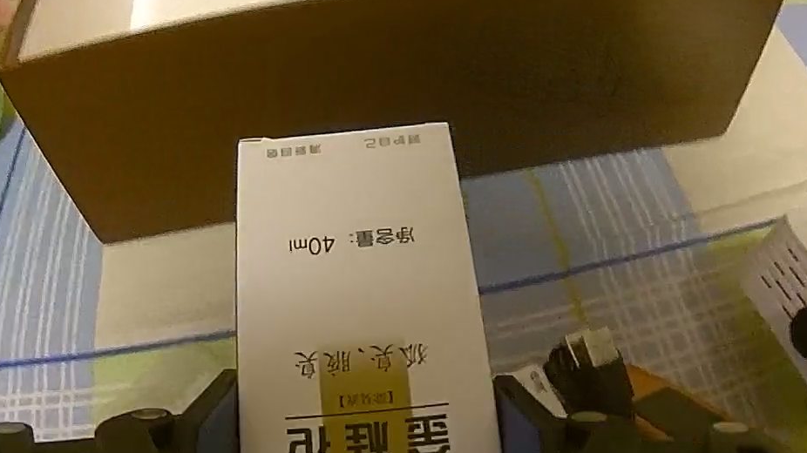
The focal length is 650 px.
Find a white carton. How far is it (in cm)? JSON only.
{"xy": [369, 420], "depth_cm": 12.9}
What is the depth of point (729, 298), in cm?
26.6
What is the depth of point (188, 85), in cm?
23.1
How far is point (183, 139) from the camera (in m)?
0.255
